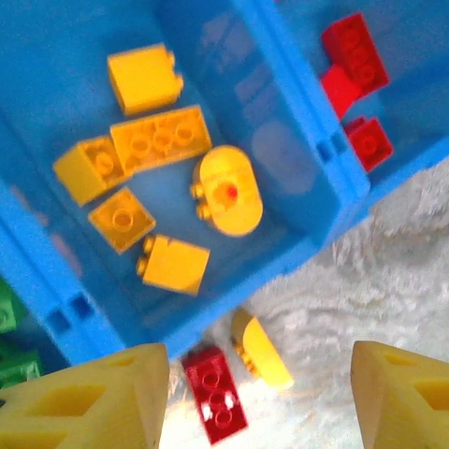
Q: Check the length of the yellow brick at column 160, row 138.
A) 0.61 meters B) 0.07 meters C) 0.29 meters D) 0.14 meters
A: B) 0.07 meters
Q: Do you know how wide the yellow brick at column 160, row 138 is?
A) 0.02 meters B) 0.03 meters
A: B) 0.03 meters
